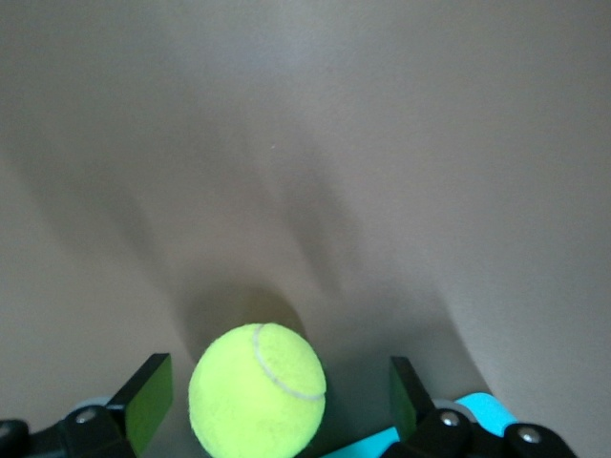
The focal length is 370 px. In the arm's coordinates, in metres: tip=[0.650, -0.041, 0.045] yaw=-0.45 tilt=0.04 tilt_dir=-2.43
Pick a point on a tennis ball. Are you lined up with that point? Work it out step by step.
Tennis ball: pixel (258, 389)
Going straight down, the gripper lands at: (283, 364)
Gap right in the image ≈ -0.009 m
Gap up in the image ≈ -0.001 m
Image right, in the arm's axes = (cos(yaw), sin(yaw)) = (cos(-0.45), sin(-0.45)) = (0.900, -0.435)
Image up, in the arm's axes = (-sin(yaw), cos(yaw)) = (0.435, 0.900)
Move = gap right × image right + gap up × image up = -0.009 × (0.900, -0.435) + (-0.001) × (0.435, 0.900) = (-0.009, 0.003) m
Goal = tip + move = (0.650, -0.041) + (-0.009, 0.003) = (0.641, -0.038) m
Length of the move = √((-0.009)² + 0.003²) = 0.009 m
Lined up (within 0.02 m)? 0.009 < 0.02, so yes
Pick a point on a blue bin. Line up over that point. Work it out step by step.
Blue bin: pixel (483, 411)
Going straight down, the gripper lands at: (283, 364)
Gap right in the image ≈ 0.105 m
Gap up in the image ≈ -0.044 m
Image right, in the arm's axes = (cos(yaw), sin(yaw)) = (cos(-0.45), sin(-0.45)) = (0.900, -0.435)
Image up, in the arm's axes = (-sin(yaw), cos(yaw)) = (0.435, 0.900)
Move = gap right × image right + gap up × image up = 0.105 × (0.900, -0.435) + (-0.044) × (0.435, 0.900) = (0.075, -0.085) m
Goal = tip + move = (0.650, -0.041) + (0.075, -0.085) = (0.725, -0.126) m
Length of the move = √(0.075² + (-0.085)²) = 0.113 m
Lined up to begin with (within 0.02 m)? 0.113 ≥ 0.02, so no
